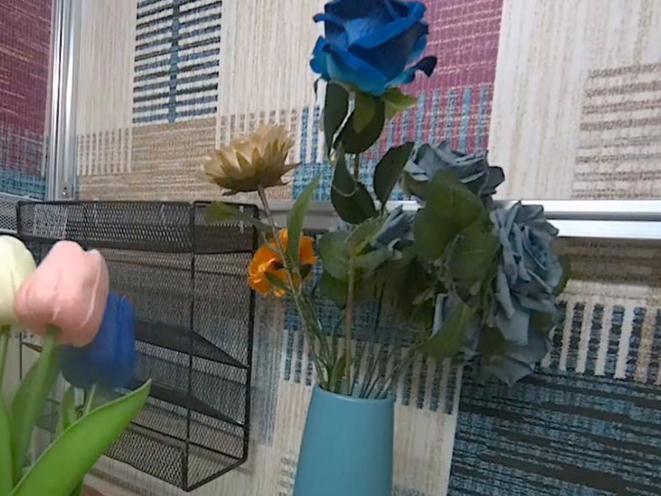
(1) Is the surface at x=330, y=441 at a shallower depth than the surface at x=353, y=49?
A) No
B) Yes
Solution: A)
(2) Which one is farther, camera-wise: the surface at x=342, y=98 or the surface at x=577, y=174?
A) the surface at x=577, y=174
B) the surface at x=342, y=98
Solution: A)
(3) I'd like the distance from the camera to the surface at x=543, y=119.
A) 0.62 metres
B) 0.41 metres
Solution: A)
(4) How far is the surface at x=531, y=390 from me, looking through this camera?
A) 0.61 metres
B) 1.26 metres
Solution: A)
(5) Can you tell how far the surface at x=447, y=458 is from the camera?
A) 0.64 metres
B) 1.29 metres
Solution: A)
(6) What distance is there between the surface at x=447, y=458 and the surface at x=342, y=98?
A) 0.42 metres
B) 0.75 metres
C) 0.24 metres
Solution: A)
